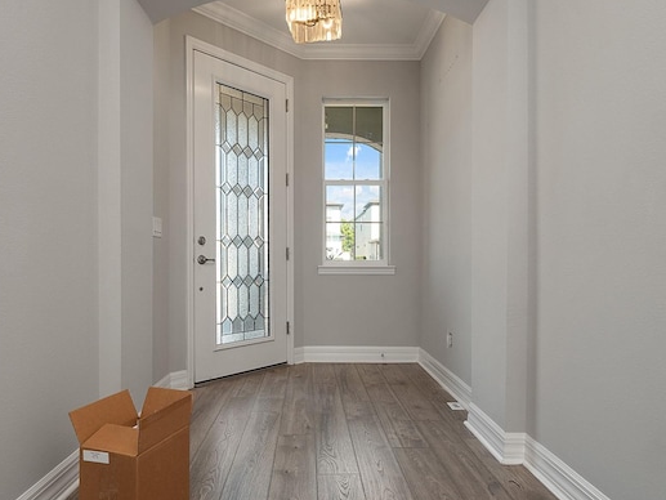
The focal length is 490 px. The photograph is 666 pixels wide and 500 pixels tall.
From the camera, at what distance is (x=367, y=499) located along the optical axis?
178cm

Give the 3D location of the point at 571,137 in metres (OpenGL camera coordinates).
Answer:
(0.87, 0.41, -1.83)

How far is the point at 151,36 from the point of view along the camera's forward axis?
241 cm

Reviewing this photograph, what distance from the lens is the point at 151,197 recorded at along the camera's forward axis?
2.39 metres

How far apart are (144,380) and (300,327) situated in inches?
78.4

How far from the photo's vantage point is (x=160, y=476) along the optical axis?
1.50 metres

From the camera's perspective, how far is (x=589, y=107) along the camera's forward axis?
1713mm

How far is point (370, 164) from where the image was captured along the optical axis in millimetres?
4331

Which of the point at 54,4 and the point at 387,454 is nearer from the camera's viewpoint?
the point at 54,4

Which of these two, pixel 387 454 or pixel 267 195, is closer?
pixel 387 454

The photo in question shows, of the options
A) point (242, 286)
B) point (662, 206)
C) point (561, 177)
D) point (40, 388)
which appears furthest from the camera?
point (242, 286)

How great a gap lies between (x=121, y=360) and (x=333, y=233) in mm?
2487

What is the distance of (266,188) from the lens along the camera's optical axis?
3.90m

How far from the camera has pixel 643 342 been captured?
1418 millimetres

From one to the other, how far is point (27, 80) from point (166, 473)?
4.38ft

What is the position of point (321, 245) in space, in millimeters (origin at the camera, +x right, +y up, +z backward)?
(-102, 39, -4226)

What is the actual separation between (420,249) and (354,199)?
0.72 m

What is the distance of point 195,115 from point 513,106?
2144 mm

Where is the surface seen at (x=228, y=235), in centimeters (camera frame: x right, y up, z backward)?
(-78, 11, -362)

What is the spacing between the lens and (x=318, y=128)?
13.8 ft

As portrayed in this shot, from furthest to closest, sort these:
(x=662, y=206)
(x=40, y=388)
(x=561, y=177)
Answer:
(x=561, y=177) > (x=40, y=388) > (x=662, y=206)

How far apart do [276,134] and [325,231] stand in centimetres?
91

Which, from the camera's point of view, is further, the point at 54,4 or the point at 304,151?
the point at 304,151
